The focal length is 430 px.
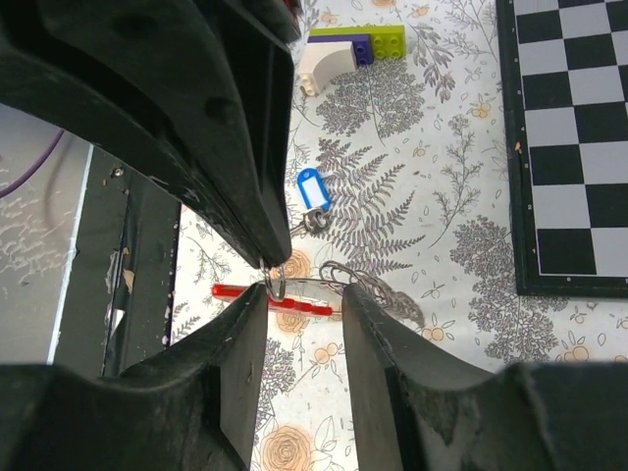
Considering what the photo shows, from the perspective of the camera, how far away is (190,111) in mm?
104

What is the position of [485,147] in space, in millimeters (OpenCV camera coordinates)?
(149, -76, 372)

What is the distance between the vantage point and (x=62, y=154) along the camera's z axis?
50.8cm

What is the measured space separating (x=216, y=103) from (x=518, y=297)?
0.289 meters

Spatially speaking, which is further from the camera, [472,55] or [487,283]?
[472,55]

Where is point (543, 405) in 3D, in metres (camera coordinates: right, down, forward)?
(0.017, 0.013, 0.032)

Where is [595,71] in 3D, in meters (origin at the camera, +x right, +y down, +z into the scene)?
(0.231, -0.135, 0.351)

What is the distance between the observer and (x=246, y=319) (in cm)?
10.6

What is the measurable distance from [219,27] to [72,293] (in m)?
0.398

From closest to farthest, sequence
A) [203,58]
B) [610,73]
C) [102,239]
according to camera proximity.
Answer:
[203,58], [610,73], [102,239]

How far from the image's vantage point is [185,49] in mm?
84

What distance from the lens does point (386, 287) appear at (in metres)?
0.347

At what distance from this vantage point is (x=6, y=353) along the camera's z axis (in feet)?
1.365

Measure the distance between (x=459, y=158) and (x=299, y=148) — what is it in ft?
0.495

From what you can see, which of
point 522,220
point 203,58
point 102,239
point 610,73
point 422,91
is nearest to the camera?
point 203,58

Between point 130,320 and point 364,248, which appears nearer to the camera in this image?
point 364,248

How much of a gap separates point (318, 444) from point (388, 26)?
379 mm

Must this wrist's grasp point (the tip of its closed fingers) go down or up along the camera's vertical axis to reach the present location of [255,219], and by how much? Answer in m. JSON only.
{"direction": "up", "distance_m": 0.025}

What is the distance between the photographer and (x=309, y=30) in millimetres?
437

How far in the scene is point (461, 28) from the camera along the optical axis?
428 mm

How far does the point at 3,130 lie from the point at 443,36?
56.6 cm

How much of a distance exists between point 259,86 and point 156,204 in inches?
13.21

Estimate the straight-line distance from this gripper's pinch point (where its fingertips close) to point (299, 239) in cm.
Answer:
23.6

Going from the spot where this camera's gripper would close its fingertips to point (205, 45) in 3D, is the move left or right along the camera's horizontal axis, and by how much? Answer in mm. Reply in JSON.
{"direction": "left", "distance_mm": 18}

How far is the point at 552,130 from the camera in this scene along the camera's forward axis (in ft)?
1.116

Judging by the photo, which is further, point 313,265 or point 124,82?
point 313,265

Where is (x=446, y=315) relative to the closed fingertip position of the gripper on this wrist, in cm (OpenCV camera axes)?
(10.6, 4.1, 17.8)
